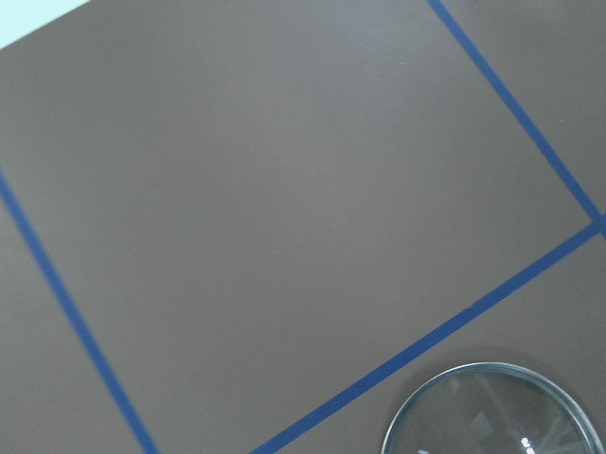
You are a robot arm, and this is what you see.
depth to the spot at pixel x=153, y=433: 33.5 cm.
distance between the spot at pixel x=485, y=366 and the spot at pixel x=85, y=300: 32.0 cm.
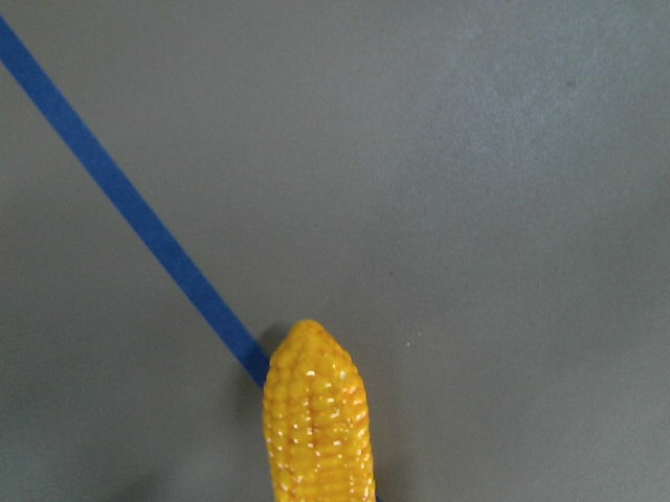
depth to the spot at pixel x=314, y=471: 16.5 cm.
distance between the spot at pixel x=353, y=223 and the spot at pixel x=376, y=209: 1.1 cm.
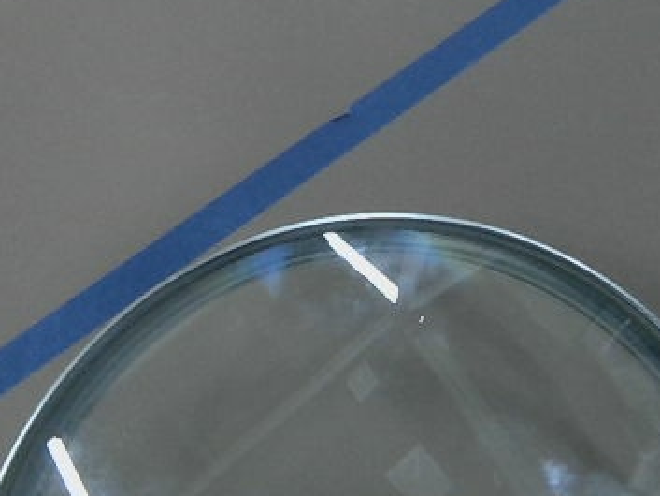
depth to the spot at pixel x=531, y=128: 23.6 cm.
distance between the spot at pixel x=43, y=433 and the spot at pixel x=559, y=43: 16.9 cm.
